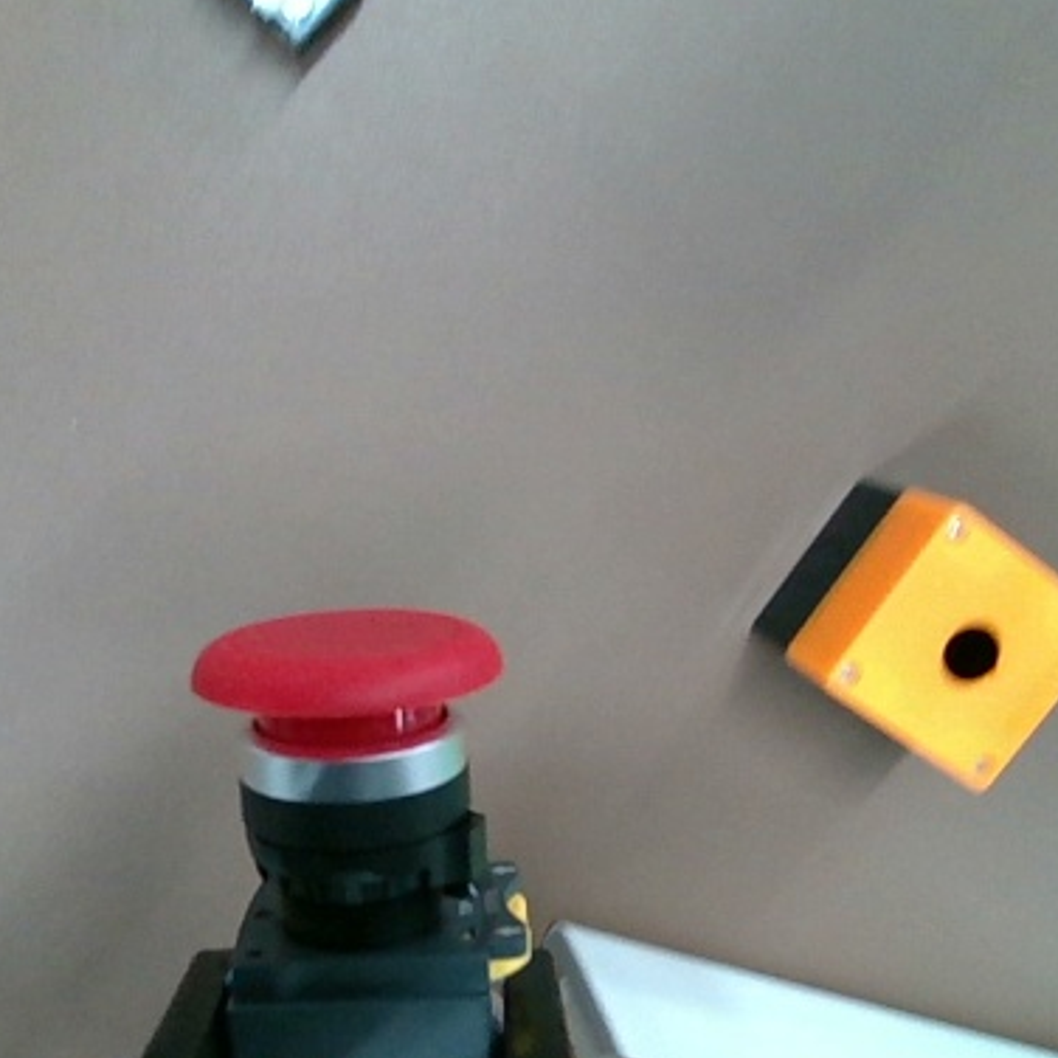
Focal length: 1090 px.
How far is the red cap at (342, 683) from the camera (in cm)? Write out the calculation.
Actual size ≈ 3.9 cm
Edge pixels: (198, 693), (499, 674)
Size in pixels = √((499 - 198)² + (693 - 674)²) = 302 px
Distance from the camera = focal length · actual size / size in pixels = 1090 · 3.9 / 302 = 14.1 cm
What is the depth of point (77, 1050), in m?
0.433
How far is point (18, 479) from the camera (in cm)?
37.2
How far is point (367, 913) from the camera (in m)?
0.138
